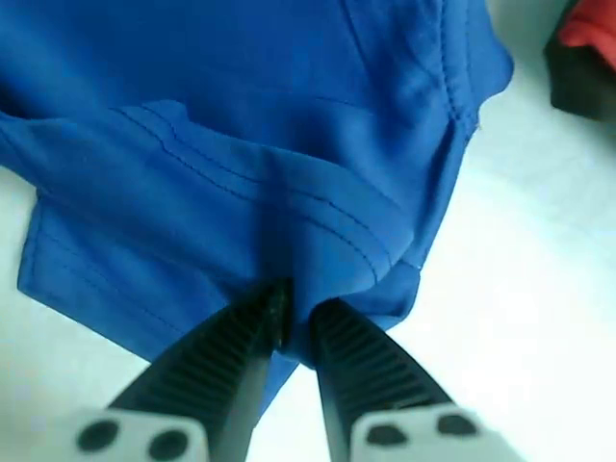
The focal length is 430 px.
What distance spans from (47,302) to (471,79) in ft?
0.576

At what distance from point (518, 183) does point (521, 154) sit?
1.1 centimetres

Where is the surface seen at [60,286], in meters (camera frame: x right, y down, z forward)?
(-0.095, 0.020, 0.161)

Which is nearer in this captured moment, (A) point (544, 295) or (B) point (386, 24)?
(B) point (386, 24)

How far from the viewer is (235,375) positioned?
0.304 ft

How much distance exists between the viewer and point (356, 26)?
150 millimetres

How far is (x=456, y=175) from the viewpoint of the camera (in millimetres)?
162

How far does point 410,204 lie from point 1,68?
14.6 cm

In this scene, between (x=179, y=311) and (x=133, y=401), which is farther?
(x=179, y=311)

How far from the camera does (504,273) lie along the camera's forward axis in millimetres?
181

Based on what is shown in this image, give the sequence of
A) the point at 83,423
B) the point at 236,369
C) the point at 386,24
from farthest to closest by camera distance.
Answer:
the point at 386,24, the point at 236,369, the point at 83,423

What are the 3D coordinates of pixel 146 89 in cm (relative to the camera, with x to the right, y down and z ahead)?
(-5.9, -4.9, 15.2)

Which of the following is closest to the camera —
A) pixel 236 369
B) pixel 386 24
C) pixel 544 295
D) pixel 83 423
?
pixel 83 423

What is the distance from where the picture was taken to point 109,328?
165 millimetres

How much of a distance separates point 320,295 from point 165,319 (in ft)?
0.218

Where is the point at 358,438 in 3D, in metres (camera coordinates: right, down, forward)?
(0.007, 0.035, 0.073)

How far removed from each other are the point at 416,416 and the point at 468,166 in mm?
118

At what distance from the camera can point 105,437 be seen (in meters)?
0.071

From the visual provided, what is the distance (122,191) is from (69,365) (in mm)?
83

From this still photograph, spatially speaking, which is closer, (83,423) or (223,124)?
(83,423)

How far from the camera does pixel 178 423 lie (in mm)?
73

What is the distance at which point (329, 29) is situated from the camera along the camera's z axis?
15.0 centimetres

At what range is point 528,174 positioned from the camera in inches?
6.82
